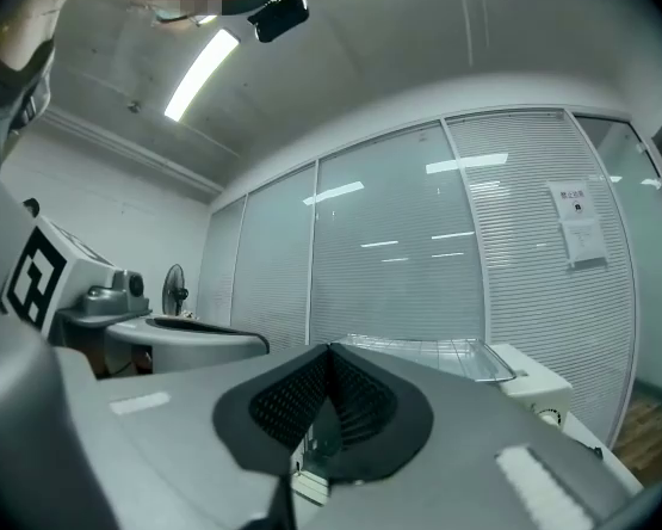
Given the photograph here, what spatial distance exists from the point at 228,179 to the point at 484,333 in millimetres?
3435

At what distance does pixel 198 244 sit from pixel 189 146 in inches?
60.58

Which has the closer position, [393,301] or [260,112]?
[393,301]

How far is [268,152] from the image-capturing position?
6.515 ft

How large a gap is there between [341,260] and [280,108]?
225.0cm

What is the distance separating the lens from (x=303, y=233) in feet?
4.67

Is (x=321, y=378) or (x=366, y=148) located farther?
(x=366, y=148)

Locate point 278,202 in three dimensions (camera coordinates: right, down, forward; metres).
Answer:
(-0.518, -0.615, 1.675)

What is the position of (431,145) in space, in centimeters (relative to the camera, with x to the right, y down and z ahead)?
(68.3, -80.7, 98.5)

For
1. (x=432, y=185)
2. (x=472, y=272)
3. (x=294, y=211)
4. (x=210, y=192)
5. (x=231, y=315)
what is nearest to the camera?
(x=472, y=272)

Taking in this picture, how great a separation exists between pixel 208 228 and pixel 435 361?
3273 mm

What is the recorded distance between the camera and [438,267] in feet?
2.87

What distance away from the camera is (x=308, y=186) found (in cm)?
149.6

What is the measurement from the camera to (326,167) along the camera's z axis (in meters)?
1.44

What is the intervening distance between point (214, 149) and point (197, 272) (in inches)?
75.10

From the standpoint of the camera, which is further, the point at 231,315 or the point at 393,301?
the point at 231,315

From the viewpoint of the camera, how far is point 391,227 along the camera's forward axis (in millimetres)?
1050

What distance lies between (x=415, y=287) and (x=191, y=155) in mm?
3460

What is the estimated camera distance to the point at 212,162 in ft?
7.81

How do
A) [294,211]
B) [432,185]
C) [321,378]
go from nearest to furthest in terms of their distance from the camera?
[321,378] → [432,185] → [294,211]

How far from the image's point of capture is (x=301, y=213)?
148.0 cm

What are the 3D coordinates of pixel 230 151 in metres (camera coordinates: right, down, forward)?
(-1.414, -1.592, 2.069)

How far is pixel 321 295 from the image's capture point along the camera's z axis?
1.23m
